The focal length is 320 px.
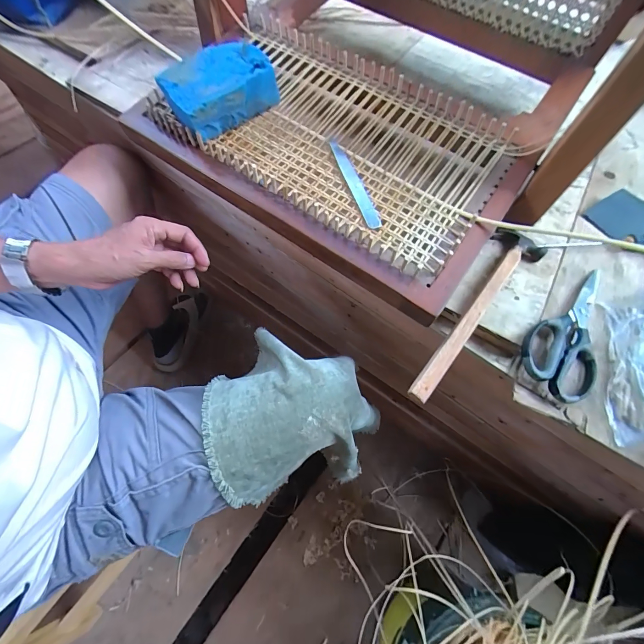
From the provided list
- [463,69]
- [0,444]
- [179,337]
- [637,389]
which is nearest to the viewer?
[0,444]

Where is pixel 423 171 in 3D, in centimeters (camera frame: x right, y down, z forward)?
(13.1, -19.3, 41.5)

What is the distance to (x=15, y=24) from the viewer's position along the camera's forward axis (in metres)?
0.55

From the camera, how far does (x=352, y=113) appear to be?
465 mm

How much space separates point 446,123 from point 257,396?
0.44m

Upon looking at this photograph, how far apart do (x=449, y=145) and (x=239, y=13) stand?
36.8 centimetres

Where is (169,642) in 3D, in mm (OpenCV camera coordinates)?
(-302, 635, 638)

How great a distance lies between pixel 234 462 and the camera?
1.112 ft

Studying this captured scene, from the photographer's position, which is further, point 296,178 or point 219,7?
point 219,7

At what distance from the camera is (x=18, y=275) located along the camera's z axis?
331mm

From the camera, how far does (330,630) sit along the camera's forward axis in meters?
0.66

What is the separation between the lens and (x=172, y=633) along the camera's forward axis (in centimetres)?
64.2

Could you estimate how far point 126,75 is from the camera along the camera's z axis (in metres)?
0.52

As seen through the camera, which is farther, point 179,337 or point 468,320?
point 179,337

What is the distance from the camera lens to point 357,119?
1.491 ft

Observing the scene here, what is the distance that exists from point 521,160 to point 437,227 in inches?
6.32

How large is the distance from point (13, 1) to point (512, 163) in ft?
2.71

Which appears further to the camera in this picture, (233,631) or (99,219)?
(233,631)

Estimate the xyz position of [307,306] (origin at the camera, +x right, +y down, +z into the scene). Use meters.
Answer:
(-0.029, -0.031, 0.625)

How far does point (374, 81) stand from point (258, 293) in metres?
0.46

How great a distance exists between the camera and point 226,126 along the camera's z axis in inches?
16.69

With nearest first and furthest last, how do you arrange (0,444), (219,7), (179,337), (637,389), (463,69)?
(0,444) < (637,389) < (219,7) < (463,69) < (179,337)

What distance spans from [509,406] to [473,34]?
0.62 m
